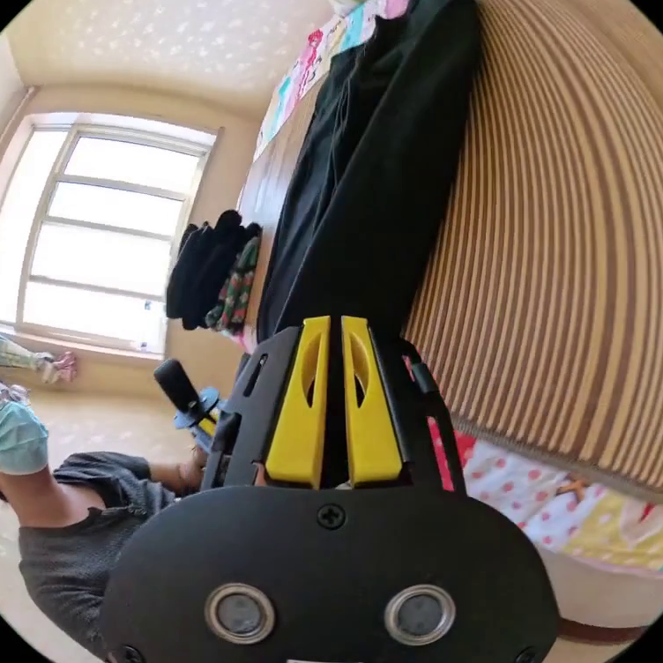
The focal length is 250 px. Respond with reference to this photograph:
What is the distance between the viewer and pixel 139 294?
1.37 meters

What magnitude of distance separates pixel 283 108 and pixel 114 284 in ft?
5.01

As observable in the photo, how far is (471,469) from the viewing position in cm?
13.9

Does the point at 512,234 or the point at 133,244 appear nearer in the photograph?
the point at 512,234

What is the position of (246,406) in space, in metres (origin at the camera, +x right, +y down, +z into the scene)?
(-0.027, 0.024, 0.075)

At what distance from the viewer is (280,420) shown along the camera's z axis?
71 millimetres

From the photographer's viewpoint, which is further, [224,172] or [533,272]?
[224,172]

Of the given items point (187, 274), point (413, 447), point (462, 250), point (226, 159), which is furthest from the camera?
point (226, 159)

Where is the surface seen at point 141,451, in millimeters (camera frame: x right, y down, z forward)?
(-917, 585, 898)

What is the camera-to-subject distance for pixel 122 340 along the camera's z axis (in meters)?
1.35

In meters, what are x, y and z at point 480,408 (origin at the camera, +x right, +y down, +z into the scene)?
(0.099, 0.051, 0.142)

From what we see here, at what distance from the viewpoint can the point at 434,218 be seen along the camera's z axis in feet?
0.58

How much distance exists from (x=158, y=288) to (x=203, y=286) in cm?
121.6

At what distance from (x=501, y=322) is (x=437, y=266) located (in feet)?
0.23

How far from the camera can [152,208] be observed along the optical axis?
1.35 metres

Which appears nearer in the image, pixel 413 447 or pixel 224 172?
pixel 413 447

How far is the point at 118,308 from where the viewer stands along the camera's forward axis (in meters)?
1.32

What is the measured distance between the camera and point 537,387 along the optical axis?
114 millimetres

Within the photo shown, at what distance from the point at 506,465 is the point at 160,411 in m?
1.75

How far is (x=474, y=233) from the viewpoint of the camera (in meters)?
0.16

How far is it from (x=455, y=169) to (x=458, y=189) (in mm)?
21

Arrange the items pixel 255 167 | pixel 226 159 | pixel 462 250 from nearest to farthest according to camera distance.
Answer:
pixel 462 250 < pixel 255 167 < pixel 226 159

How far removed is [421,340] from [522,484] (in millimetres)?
129
